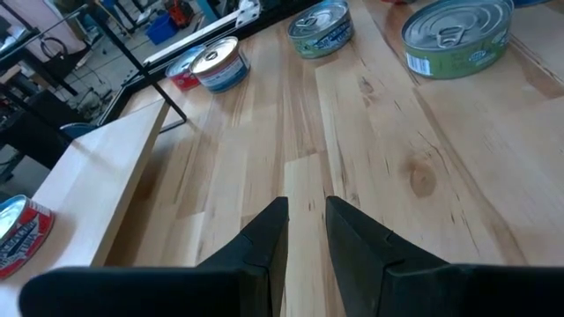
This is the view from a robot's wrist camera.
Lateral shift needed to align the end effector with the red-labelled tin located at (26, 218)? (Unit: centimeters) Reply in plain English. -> The lateral move that lines the hand up with the red-labelled tin located at (26, 218) is 27.5 cm left.
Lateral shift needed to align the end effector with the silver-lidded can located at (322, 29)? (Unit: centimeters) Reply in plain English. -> The lateral move that lines the hand up with the silver-lidded can located at (322, 29) is 3.6 cm right.
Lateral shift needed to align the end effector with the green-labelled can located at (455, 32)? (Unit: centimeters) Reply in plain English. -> The lateral move that lines the hand up with the green-labelled can located at (455, 32) is 13.6 cm right.
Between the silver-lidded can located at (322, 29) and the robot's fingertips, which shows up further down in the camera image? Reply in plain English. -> In the camera image, the robot's fingertips appear further down.
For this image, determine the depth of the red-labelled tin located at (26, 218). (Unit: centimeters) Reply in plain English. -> The camera sees the red-labelled tin located at (26, 218) at a depth of 29.1 cm.
